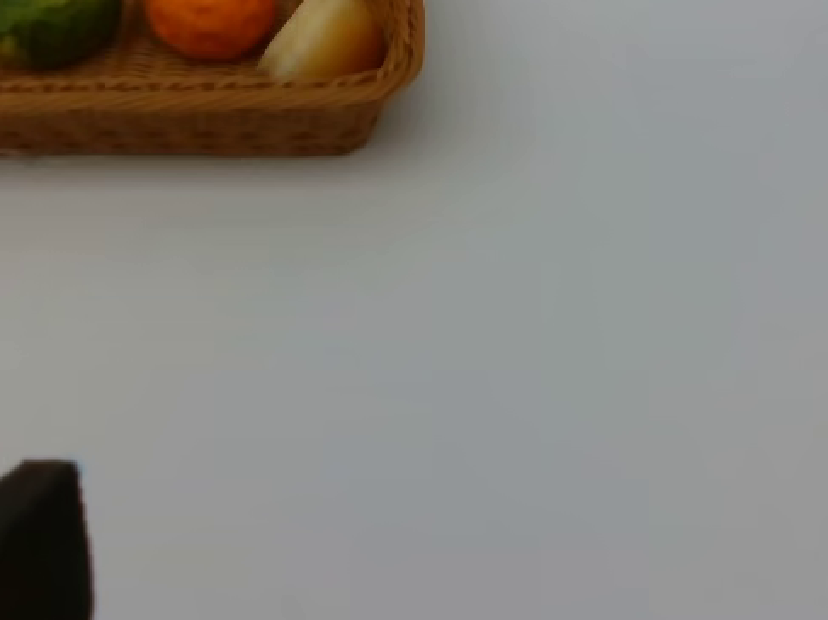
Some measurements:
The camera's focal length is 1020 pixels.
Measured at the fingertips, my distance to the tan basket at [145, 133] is 0.432 metres.
